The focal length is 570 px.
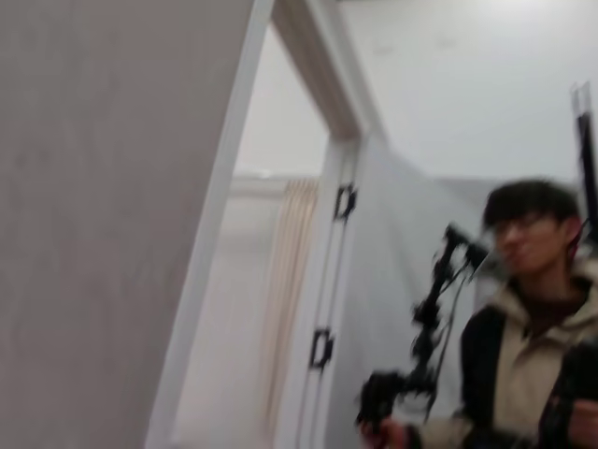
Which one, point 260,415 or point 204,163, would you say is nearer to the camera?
point 204,163

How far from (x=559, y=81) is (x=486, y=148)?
60.6 cm

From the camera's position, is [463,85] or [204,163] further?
[463,85]

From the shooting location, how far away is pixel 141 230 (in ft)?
2.618

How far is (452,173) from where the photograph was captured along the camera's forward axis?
3.105 m

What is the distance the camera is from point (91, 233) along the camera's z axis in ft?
2.297

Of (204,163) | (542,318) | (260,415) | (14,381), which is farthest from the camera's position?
(260,415)

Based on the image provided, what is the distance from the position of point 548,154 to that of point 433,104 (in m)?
0.698

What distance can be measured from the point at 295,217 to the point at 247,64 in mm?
1590

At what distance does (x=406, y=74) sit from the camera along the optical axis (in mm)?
3490

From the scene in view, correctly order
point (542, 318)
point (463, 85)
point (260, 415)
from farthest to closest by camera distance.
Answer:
1. point (463, 85)
2. point (260, 415)
3. point (542, 318)

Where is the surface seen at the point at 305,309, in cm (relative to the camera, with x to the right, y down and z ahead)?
(3.8, 25.0, 173.0)

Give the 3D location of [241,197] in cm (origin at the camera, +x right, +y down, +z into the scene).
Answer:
(-25.8, -14.8, 286.0)

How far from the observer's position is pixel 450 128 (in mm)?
3241

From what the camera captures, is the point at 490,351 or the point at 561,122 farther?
the point at 561,122

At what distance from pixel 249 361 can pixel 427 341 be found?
126.7 cm

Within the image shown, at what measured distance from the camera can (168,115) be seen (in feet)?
2.723

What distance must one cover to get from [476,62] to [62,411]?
3.300 m

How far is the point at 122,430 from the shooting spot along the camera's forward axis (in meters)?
0.806

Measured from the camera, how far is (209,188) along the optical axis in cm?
95.1

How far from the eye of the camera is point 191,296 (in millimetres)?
937

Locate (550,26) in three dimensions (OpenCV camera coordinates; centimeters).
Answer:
(154.8, -120.4, 345.0)

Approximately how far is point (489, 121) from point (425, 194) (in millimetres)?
1241
